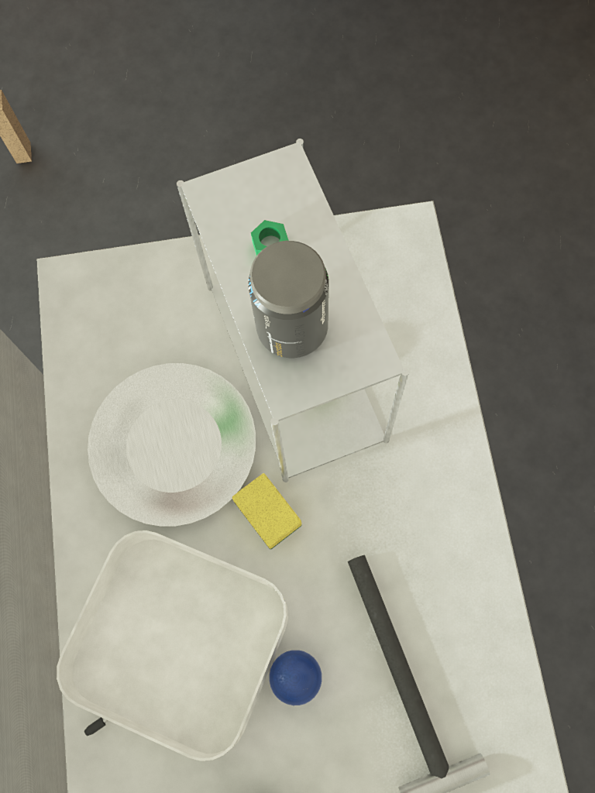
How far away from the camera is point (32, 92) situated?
7.451 ft

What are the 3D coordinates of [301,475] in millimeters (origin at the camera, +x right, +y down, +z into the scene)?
(6, 110, 1172)

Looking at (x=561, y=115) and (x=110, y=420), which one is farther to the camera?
(x=561, y=115)

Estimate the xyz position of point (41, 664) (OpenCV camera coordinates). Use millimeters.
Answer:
(-449, 470, 1473)

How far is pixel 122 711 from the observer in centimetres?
107.9

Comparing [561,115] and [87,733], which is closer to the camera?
[87,733]

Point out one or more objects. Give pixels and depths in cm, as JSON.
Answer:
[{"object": "ball", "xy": [295, 677], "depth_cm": 102.5}, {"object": "bin", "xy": [173, 645], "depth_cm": 110.3}]

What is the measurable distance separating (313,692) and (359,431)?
355 millimetres

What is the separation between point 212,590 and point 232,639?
2.71 inches

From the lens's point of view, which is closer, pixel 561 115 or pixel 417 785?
pixel 417 785

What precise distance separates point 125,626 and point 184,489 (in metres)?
0.197

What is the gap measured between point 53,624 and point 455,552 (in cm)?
83.3

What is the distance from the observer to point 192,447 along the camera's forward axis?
3.886 ft

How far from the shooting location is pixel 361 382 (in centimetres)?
91.0

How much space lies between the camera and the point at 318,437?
1182 mm

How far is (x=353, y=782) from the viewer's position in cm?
104.9

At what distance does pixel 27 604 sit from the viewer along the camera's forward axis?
1.448m

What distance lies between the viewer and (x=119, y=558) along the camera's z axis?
3.703ft
